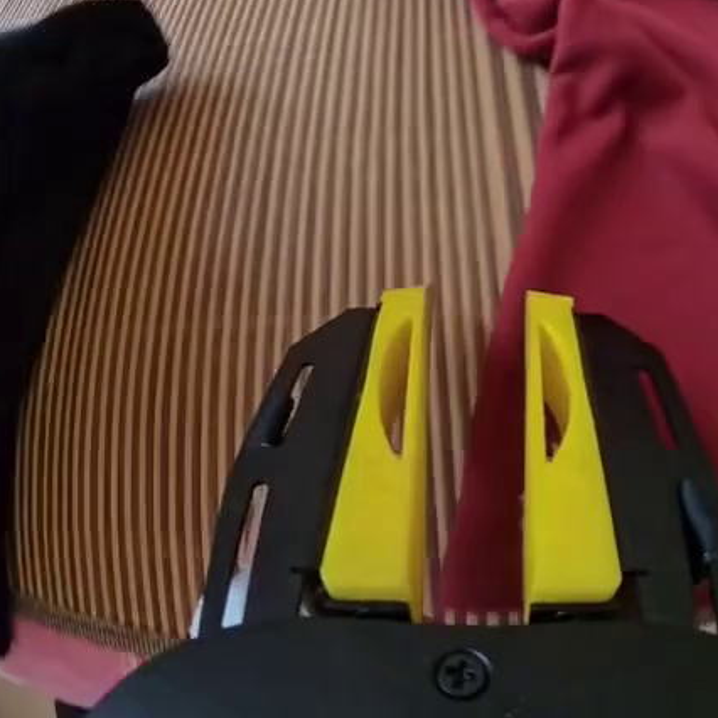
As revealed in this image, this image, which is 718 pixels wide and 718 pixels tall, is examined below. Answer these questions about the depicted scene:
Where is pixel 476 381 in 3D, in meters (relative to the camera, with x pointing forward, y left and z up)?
(0.200, -0.050, -0.010)

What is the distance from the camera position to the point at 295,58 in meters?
0.251

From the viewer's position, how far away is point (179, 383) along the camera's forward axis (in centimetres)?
22.4

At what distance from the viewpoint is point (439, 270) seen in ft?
0.700

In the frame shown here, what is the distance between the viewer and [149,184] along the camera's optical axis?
251mm

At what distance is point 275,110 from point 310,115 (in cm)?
2.1

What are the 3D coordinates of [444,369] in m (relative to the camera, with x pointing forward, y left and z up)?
(0.200, -0.036, -0.005)

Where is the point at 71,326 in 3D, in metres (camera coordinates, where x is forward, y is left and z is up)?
(0.243, 0.159, 0.013)

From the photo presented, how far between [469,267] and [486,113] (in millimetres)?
92

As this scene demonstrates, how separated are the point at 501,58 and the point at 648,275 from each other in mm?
155

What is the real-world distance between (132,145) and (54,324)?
11.1cm

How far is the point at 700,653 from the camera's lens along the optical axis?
43mm

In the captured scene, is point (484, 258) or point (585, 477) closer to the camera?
point (585, 477)

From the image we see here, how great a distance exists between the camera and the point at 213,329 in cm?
22.5

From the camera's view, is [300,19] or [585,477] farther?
[300,19]

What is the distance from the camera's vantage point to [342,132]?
23.4 centimetres

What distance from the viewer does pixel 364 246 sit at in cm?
22.0

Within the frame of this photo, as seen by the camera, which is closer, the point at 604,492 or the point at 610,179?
the point at 604,492

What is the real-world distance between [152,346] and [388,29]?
224 mm

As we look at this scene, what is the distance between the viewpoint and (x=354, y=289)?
21.7cm
